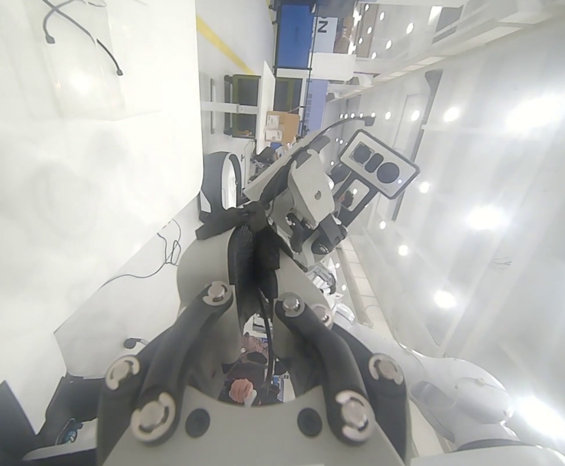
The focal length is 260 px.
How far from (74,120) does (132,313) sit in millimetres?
1595

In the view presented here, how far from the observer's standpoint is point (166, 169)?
0.40 metres

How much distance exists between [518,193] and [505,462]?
4704 mm

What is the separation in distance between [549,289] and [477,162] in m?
2.11

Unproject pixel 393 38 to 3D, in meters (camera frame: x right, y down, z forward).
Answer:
(2.319, -4.138, 5.863)

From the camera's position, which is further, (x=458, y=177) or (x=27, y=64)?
(x=458, y=177)

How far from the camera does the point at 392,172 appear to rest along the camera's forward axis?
238 mm

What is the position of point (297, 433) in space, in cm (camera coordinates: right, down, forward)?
(0.3, 4.6, 5.9)

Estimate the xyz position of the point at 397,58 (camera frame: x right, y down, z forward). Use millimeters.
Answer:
(2370, -3666, 5804)

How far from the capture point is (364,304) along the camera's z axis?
5623 mm

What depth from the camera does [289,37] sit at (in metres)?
5.07

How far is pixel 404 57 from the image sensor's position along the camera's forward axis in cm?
572.2

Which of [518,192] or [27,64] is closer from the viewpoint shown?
[27,64]

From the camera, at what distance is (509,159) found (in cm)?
409.4

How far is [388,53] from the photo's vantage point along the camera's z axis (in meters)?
6.01

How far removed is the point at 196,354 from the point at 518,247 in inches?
194.76

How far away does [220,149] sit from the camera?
2770mm

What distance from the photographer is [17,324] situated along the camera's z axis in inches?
7.15

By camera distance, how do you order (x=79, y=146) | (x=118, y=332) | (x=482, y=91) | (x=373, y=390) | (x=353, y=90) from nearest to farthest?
(x=373, y=390) < (x=79, y=146) < (x=118, y=332) < (x=482, y=91) < (x=353, y=90)

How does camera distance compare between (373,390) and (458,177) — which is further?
(458,177)

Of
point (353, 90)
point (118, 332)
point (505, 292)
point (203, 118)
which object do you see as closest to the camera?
point (118, 332)

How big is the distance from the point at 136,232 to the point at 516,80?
568.0 centimetres

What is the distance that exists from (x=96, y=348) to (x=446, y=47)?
645.8 cm
